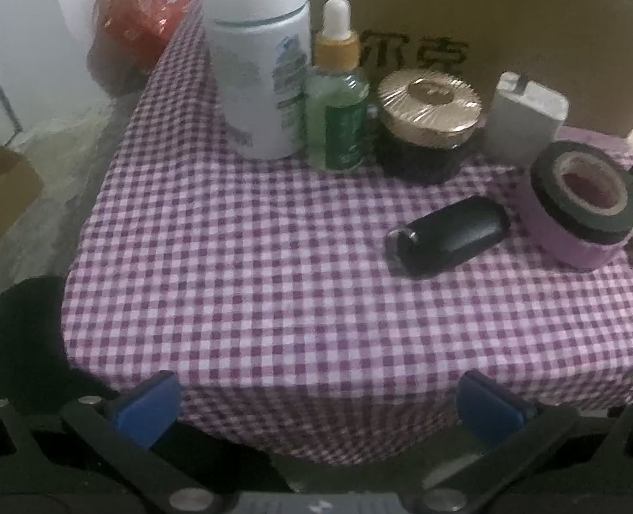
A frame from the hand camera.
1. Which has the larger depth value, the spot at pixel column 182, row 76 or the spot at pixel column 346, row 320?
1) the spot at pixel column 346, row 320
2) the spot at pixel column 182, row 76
2)
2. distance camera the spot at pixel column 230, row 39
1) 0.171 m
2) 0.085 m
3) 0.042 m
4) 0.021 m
1)
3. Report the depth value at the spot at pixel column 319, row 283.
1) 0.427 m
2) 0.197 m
2)
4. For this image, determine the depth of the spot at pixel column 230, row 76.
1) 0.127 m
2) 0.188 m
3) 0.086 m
2)
